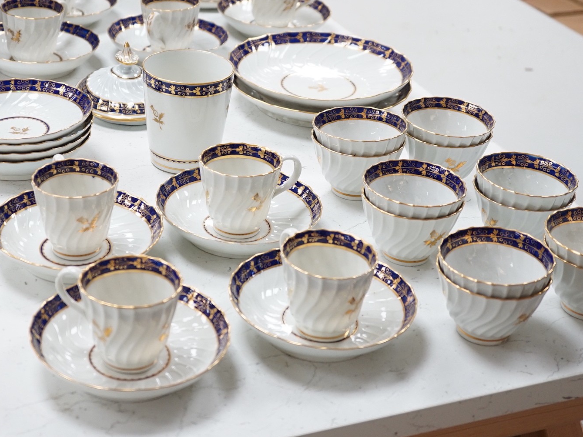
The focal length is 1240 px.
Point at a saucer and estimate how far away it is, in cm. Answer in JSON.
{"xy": [175, 363], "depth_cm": 93.0}
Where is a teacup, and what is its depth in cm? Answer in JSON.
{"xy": [125, 308], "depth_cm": 88.9}
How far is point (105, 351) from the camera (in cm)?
91.2
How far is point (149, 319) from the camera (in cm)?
89.6
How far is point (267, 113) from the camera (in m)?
1.284
